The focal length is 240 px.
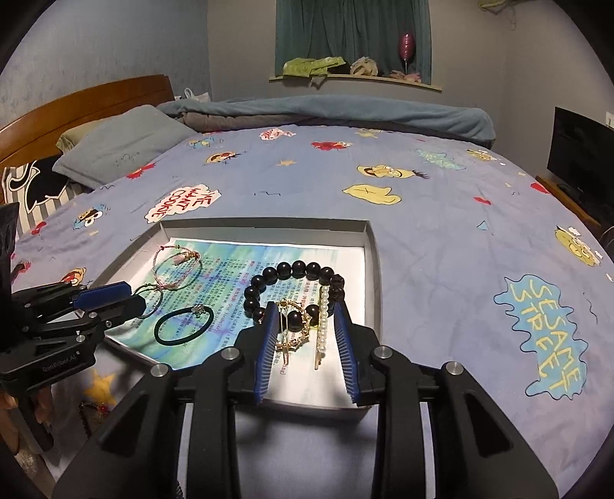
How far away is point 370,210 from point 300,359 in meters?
0.245

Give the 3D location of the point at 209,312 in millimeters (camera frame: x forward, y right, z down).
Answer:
(203, -88, 56)

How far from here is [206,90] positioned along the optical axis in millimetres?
1803

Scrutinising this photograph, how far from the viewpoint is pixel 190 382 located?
6.3 cm

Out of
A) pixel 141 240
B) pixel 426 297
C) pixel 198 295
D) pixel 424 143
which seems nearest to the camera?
pixel 426 297

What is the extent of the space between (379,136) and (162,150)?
90.5 centimetres

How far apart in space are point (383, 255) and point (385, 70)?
274.8 cm

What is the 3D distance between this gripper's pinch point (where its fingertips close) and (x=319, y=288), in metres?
0.089

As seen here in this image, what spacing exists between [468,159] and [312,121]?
2.377 ft

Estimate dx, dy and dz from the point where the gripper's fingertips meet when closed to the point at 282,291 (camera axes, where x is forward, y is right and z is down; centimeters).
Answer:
(8.9, -2.1, 0.0)

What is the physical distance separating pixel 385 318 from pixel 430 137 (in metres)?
0.950

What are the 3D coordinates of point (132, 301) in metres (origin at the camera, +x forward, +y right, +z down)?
(0.143, -0.131, 0.038)

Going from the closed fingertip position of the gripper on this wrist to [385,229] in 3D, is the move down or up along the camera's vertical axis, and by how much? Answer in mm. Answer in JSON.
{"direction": "up", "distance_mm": 66}

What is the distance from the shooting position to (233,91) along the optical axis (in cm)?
191.4

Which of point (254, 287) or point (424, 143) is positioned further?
point (424, 143)

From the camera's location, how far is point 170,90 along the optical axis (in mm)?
1295

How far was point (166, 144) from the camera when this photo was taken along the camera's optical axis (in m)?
0.859

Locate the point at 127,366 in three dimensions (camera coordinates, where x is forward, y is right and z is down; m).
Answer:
(0.148, -0.158, 0.102)

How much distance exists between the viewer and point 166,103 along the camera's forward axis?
3.585 feet

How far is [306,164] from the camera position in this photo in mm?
534

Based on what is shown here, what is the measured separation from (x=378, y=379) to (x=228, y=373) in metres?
0.049

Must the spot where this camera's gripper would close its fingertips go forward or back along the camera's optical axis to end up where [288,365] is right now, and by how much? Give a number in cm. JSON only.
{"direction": "forward", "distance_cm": 2.8}

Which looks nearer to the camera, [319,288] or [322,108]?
[319,288]

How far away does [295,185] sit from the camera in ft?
1.420

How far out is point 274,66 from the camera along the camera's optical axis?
5.612 ft

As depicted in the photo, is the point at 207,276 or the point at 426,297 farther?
the point at 207,276

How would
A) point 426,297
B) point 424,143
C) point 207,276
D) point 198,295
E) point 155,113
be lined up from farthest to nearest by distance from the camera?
point 155,113, point 424,143, point 207,276, point 198,295, point 426,297
